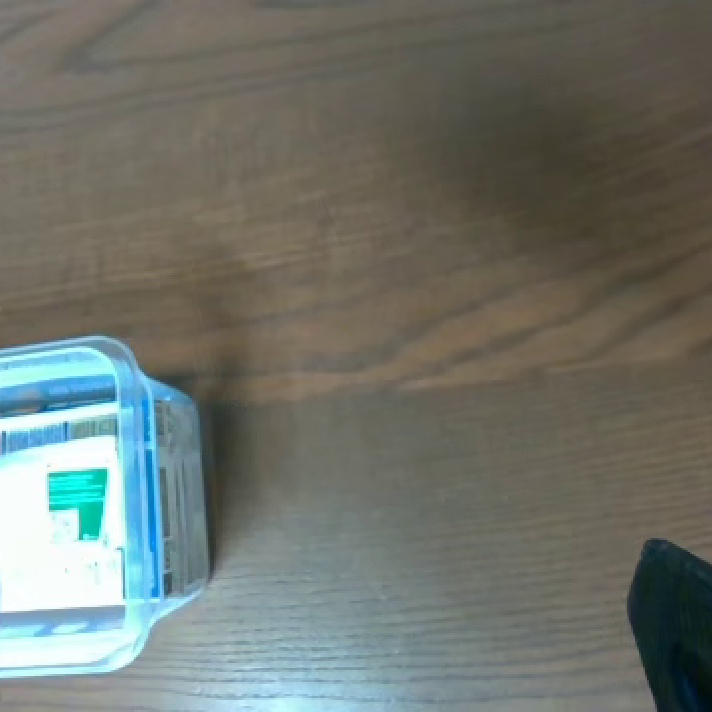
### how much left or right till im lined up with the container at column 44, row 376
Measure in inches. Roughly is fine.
Best guess: 5 inches to the left.

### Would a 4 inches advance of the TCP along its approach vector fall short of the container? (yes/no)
Yes

